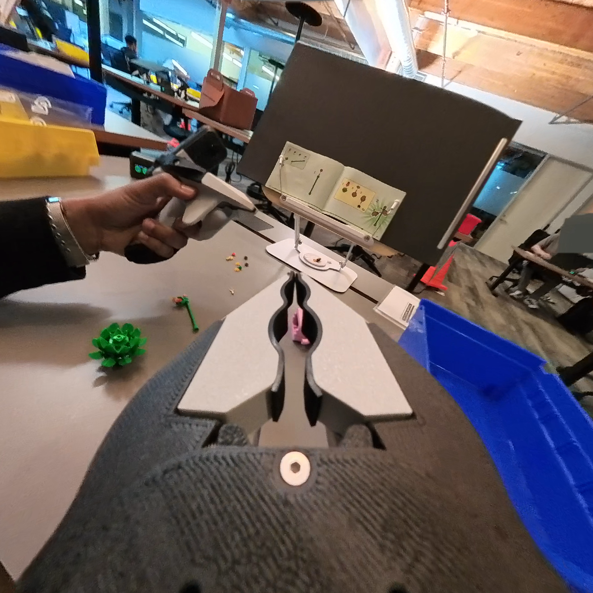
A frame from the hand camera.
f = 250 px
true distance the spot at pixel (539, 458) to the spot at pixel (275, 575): 46 centimeters
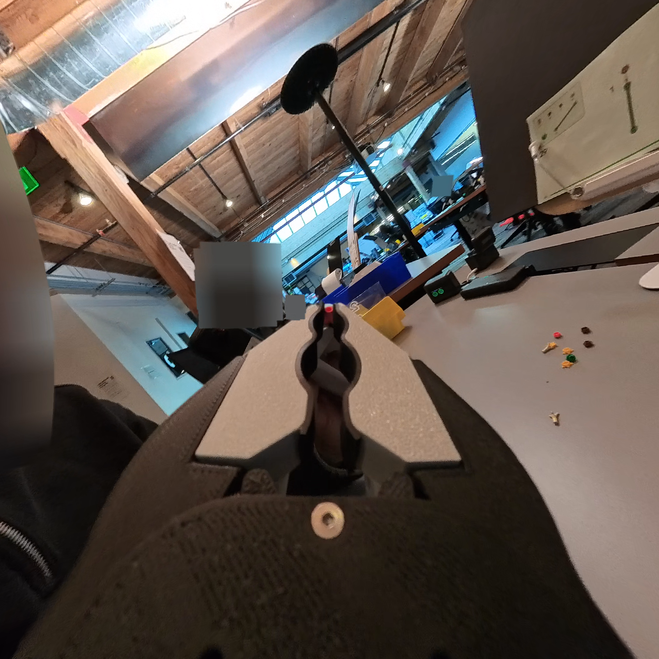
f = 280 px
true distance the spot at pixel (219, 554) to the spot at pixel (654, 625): 21 centimeters
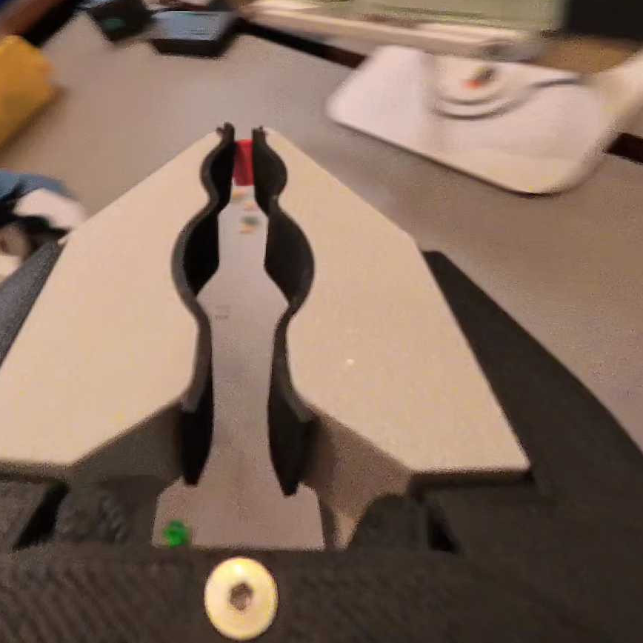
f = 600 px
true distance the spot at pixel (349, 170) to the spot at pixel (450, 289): 42 centimeters
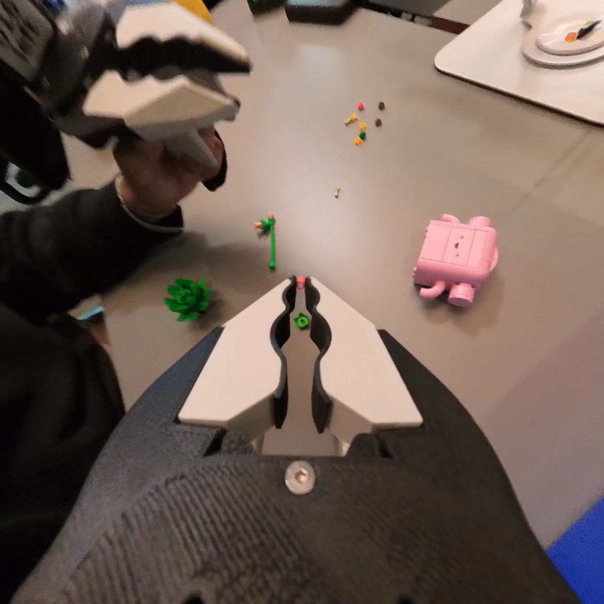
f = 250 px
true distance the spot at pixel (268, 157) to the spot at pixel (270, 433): 34 centimeters
